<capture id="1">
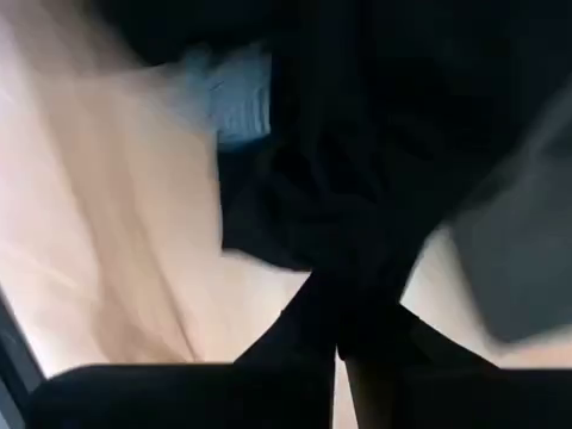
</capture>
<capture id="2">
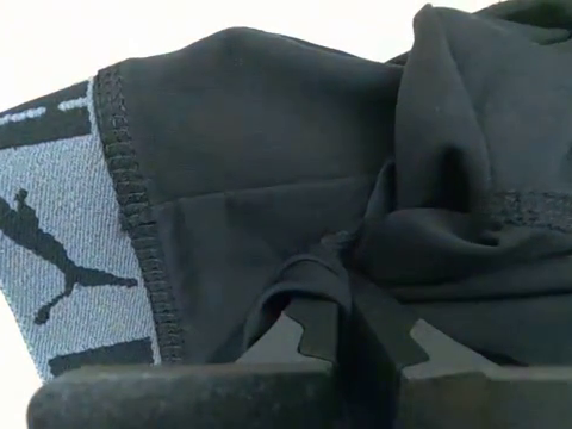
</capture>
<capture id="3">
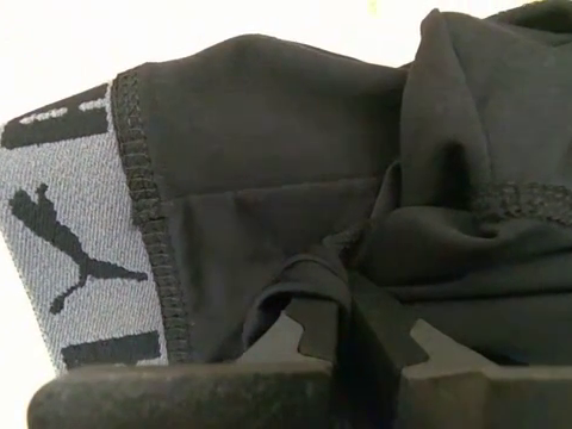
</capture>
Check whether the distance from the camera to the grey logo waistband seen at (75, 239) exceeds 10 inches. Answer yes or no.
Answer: No
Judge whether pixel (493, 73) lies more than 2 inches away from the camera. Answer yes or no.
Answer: Yes
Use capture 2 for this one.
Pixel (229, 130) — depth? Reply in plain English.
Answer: 4.3 inches, roughly.
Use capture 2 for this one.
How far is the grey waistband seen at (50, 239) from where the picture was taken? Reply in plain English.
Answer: It's about 4.2 inches away.
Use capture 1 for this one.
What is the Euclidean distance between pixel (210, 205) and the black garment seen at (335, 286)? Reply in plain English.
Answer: About 2.8 inches apart.
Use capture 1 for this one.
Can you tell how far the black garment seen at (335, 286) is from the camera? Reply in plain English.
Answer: Roughly 3.5 inches.
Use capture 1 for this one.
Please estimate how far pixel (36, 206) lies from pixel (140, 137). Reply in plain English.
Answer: Just about 1.7 inches.
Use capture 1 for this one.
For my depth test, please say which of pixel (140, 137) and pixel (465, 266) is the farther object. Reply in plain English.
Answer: I think pixel (465, 266).
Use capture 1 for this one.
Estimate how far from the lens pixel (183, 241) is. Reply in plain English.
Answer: It's roughly 5.8 inches from the lens.
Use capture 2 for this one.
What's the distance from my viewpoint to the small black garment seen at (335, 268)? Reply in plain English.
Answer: 3.9 inches from the camera.
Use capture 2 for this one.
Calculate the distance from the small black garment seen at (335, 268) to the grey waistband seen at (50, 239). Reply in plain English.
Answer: My estimate is 3.0 inches.
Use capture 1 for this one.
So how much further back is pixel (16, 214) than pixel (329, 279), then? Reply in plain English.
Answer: Pixel (16, 214) is 1.6 inches farther back.
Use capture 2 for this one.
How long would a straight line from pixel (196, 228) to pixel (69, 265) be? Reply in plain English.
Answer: They're about 1.4 inches apart.
